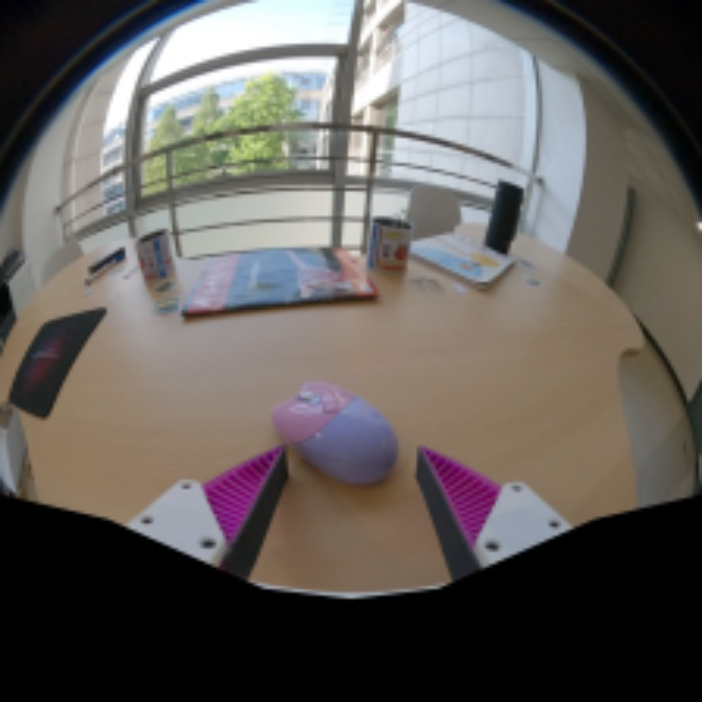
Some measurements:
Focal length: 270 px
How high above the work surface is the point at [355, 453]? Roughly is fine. Around 3 cm
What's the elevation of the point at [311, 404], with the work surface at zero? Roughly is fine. Around 3 cm
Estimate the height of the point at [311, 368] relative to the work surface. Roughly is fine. Around 0 cm
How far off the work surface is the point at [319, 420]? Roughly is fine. Around 4 cm
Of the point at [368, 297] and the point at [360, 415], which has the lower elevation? The point at [368, 297]
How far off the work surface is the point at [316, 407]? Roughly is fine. Around 3 cm
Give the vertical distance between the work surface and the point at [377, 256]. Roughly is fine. Around 3 cm
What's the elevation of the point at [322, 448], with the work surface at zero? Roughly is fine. Around 3 cm
